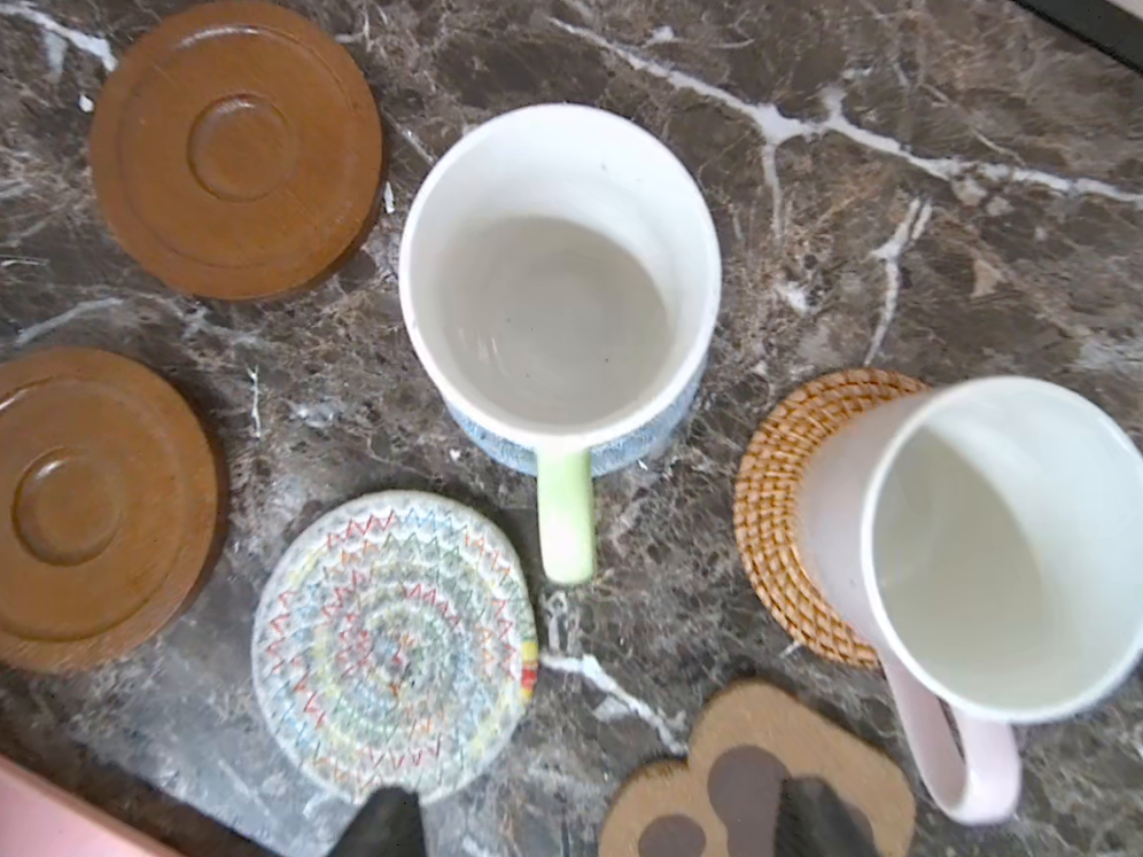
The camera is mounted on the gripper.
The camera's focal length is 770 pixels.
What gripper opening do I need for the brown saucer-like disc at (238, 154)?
4.3 inches
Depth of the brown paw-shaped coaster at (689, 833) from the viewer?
11.3 inches
